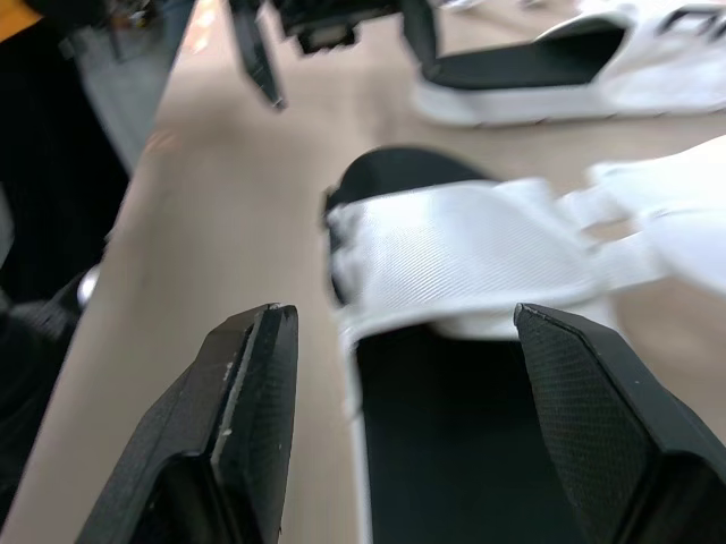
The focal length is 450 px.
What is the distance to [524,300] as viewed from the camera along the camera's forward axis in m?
0.149

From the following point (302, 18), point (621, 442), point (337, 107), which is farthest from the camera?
point (337, 107)

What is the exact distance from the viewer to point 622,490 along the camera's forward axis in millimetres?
63

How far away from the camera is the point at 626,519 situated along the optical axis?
0.206ft

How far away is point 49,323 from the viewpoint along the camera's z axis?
352mm

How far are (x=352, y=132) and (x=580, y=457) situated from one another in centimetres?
27.5

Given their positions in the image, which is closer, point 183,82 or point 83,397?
point 83,397

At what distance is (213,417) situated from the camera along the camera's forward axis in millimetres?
59

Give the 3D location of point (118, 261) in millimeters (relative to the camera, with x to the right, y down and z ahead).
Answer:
(-138, -9, 249)

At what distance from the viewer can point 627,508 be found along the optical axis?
0.205 feet

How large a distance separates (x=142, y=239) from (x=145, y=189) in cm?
4.8

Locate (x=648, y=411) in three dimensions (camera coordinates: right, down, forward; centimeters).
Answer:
(4.0, 1.9, 6.1)

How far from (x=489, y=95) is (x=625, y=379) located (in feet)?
0.843

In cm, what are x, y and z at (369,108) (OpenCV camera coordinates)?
(0.4, -12.6, 33.2)

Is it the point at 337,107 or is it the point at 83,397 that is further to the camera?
the point at 337,107

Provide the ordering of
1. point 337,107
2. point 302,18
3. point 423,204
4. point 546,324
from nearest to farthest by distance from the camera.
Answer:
point 546,324
point 423,204
point 302,18
point 337,107

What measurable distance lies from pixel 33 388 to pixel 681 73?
47.1 centimetres

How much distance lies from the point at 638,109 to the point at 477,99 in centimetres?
10.7

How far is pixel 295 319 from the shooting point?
3.83 inches

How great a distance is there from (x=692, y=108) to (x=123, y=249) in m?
0.367

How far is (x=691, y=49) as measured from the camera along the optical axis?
0.866 ft

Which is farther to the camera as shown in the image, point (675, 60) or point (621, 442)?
point (675, 60)

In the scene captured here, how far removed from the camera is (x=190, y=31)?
0.465 m
